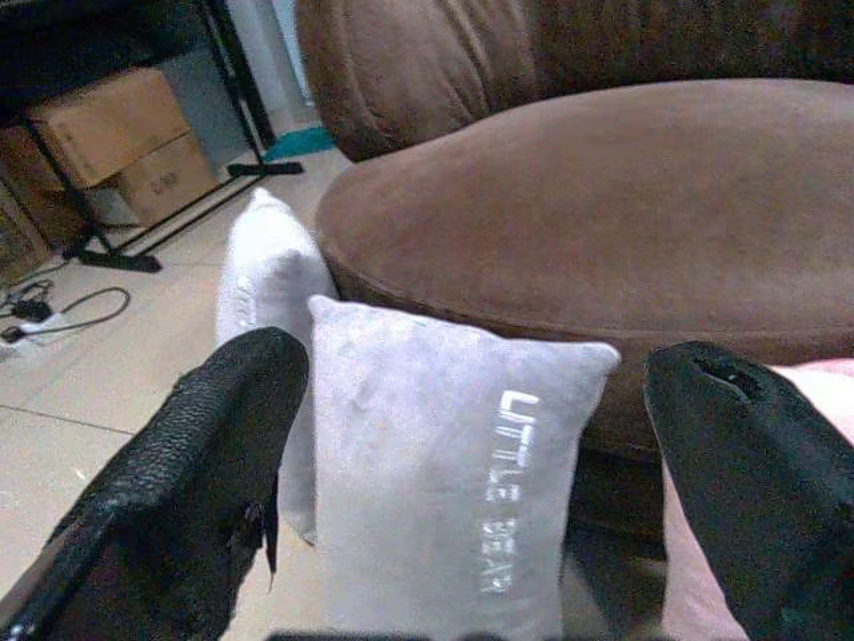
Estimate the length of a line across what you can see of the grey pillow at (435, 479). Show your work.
True span ≈ 21.5 cm
Endpoints: (317, 459), (567, 502)
Span in the image = √((567 − 317)² + (502 − 459)²) = 254 px
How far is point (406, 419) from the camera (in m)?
0.41
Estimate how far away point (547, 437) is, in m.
0.38
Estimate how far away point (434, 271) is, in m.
0.49
